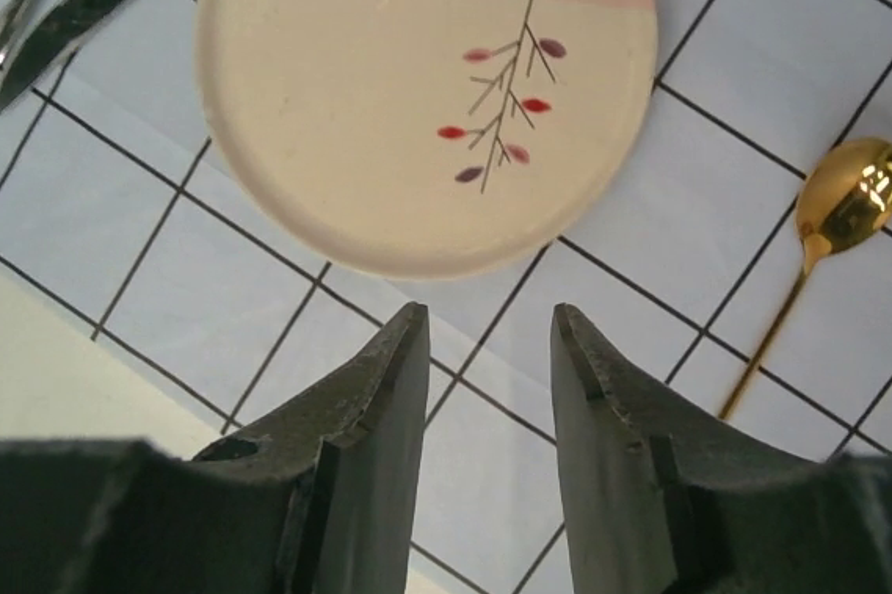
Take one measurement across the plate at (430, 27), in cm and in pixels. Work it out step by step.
True size ~ 20.8 cm
Edge pixels: (196, 70), (652, 70)
Apparent size = 652 - 196 = 456 px
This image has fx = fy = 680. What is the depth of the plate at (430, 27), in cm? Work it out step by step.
Distance from the camera = focal length * true size / apparent size = 680 * 20.8 / 456 = 31.0 cm
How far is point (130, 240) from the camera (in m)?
0.334
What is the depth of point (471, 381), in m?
0.322
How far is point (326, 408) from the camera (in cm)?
8.6
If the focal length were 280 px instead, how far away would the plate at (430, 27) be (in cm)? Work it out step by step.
Distance from the camera = focal length * true size / apparent size = 280 * 20.8 / 456 = 12.8 cm
